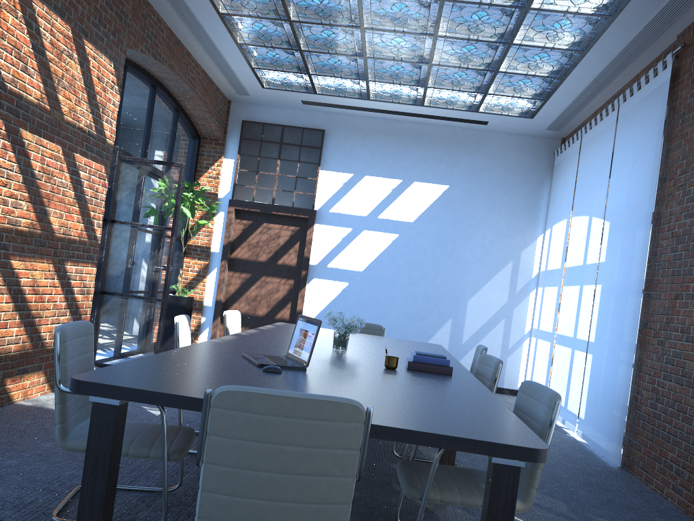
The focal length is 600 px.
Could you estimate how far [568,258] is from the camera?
774cm

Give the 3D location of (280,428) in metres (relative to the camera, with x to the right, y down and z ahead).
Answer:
(-0.21, 0.46, 1.94)

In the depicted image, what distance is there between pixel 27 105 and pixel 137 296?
2832mm

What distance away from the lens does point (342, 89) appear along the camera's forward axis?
8337 millimetres

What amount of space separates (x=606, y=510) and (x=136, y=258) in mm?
5419

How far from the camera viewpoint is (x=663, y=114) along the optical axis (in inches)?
213

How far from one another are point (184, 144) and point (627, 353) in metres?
6.79

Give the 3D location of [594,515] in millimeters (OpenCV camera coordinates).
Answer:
(1653, 1543, 4008)

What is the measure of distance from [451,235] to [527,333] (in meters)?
1.91

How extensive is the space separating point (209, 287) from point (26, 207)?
4.94 meters

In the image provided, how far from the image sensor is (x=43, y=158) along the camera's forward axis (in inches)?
189

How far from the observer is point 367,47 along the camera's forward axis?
268 inches

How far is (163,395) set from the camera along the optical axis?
221 cm

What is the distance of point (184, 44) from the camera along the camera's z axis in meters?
7.42

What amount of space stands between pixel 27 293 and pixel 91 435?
3.04m

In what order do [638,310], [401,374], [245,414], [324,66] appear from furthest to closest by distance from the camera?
[324,66]
[638,310]
[401,374]
[245,414]

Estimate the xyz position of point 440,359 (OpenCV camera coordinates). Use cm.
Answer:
(60, 48, 390)

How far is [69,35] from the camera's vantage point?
495 cm

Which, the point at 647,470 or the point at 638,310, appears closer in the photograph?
the point at 647,470

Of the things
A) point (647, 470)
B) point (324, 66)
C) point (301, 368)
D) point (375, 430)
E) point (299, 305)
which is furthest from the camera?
point (299, 305)

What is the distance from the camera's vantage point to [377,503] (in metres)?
3.69

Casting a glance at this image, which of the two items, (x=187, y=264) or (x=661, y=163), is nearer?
(x=661, y=163)

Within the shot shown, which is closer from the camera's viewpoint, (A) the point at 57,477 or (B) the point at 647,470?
(A) the point at 57,477
